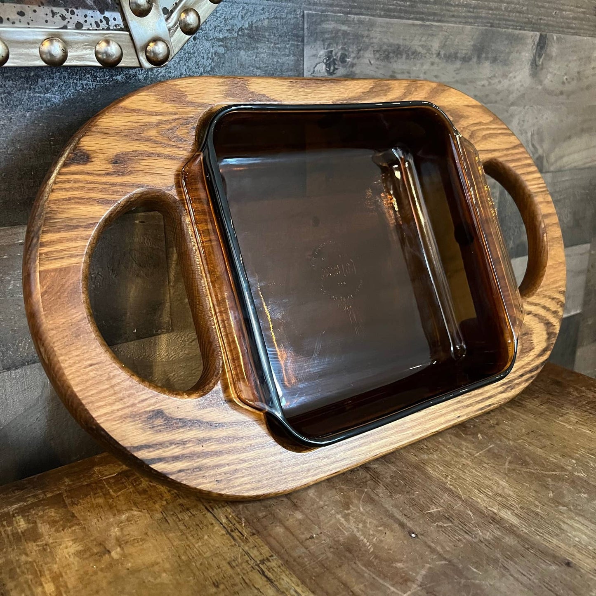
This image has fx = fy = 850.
Query: Distance of the glass dish rim from the lens?
Result: 48.5 centimeters
Query: From where this photo was taken, how far away is the amber glass dish seen at (x=359, y=262)?
Result: 58.2 centimeters
Query: does the camera sit more than 42 centimeters from the point at (x=400, y=375)
Result: Yes
Query: Distance of the glass dish rim seen at (x=246, y=286) relative to the amber glass dish seen at (x=359, y=262)?
Result: 12.2 centimeters
Query: the depth at the point at (x=155, y=495)?
Result: 51.4 centimeters
Query: How far is the point at (x=512, y=306) from me, looking through this camera?
Result: 58.0 centimeters
